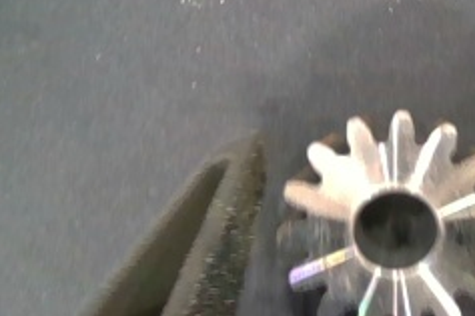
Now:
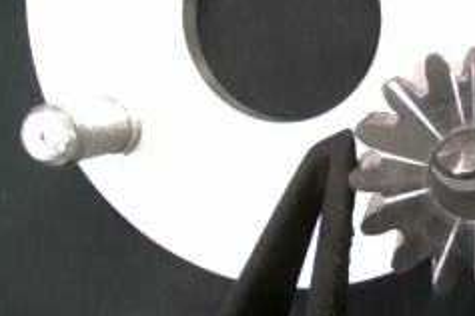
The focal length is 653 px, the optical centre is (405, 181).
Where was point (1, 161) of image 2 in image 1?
out of view
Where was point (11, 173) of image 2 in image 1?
out of view
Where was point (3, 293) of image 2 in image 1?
out of view
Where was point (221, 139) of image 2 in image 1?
out of view
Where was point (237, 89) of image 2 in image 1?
out of view
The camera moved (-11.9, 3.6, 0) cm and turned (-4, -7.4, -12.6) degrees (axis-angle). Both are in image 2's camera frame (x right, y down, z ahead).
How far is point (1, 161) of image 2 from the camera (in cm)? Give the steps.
Same point in image 1: out of view, so can't triangulate
Depth by eye ≈ 18.7 cm
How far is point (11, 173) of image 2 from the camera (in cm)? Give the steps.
Same point in image 1: out of view, so can't triangulate
Depth by eye ≈ 18.7 cm
